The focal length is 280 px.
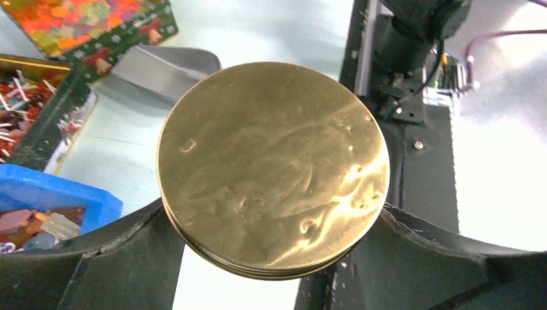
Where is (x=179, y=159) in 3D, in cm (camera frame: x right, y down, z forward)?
(-3.3, 0.1, 9.4)

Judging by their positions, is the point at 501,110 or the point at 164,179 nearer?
the point at 164,179

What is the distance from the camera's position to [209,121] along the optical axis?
101 mm

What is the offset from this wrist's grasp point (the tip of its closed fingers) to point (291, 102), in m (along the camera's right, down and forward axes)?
(0.009, -0.038, -0.043)

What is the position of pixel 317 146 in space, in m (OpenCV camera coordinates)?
(0.015, -0.003, 0.099)

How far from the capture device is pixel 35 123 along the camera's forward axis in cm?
27.7

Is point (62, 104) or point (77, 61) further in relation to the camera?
point (77, 61)

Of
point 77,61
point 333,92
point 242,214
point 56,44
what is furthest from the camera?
point 56,44

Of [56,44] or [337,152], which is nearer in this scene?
[337,152]

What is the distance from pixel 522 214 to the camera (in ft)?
0.956

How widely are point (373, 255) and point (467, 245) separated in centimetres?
4.7

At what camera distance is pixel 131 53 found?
358mm

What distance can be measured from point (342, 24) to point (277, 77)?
0.384 metres

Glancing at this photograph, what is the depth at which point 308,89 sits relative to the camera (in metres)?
0.110

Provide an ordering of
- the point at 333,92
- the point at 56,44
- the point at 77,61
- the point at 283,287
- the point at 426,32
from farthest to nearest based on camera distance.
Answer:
the point at 56,44
the point at 77,61
the point at 426,32
the point at 283,287
the point at 333,92

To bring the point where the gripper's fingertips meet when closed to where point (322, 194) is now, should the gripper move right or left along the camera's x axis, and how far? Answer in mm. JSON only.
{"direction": "right", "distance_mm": 18}

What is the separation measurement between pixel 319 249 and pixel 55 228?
9.56 inches

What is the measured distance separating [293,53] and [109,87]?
0.846ft

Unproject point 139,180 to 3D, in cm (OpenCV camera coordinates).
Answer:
(-15.1, 2.8, 30.7)

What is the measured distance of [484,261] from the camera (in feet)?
0.169

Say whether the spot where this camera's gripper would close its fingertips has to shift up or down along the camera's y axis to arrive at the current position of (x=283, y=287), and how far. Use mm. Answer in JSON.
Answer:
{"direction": "down", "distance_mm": 106}

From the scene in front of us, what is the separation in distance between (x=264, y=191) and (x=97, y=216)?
0.207 m

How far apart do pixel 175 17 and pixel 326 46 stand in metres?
0.243

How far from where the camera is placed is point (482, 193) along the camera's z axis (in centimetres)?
30.2

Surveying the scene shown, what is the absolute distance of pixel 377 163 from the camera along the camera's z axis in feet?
0.321

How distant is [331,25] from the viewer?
43.5 cm

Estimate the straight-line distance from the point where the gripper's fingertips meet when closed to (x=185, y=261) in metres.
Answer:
0.170
